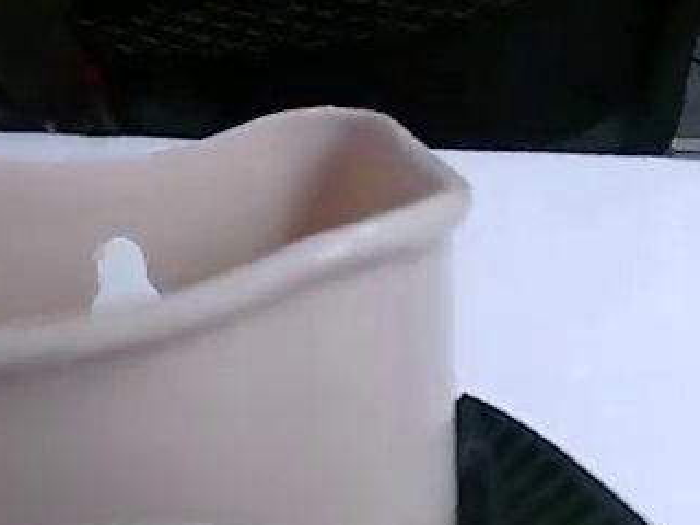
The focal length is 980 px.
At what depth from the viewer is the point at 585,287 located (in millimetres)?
364

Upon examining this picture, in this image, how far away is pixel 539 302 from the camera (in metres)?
0.362

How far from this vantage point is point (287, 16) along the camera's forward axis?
0.679m

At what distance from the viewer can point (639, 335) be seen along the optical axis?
351 mm

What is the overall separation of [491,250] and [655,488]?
109 millimetres

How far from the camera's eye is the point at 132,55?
0.709m

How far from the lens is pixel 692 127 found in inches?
51.17

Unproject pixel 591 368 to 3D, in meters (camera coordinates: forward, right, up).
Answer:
(0.346, 0.086, -0.038)

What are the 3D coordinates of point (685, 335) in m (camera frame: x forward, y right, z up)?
(0.349, 0.122, -0.027)

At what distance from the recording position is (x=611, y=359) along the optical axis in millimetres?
347

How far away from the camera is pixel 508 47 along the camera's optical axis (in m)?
0.702

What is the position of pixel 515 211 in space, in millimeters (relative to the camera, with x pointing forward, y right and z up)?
(386, 65, 20)

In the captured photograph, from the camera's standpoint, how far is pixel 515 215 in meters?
0.384
